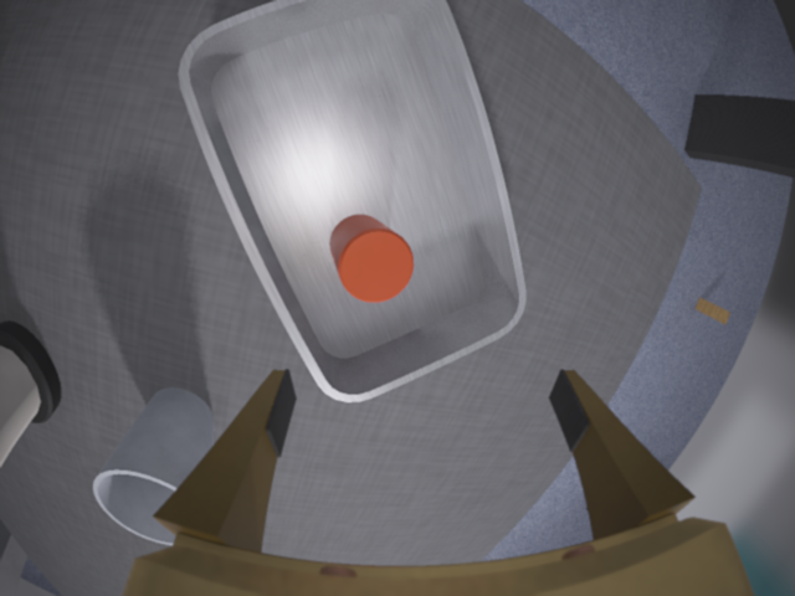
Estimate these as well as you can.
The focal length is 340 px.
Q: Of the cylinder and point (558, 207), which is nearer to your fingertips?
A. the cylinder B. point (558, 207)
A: A
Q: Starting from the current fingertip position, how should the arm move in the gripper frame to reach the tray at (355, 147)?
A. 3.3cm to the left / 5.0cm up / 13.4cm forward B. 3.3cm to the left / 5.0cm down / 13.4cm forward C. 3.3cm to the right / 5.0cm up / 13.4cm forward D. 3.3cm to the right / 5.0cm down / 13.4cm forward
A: A
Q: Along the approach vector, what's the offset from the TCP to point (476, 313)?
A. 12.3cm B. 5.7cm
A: A
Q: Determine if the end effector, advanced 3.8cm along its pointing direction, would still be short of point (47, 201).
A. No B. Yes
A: B
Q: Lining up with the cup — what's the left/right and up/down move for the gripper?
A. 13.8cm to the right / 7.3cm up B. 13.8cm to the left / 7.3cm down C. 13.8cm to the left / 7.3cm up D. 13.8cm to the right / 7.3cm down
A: B
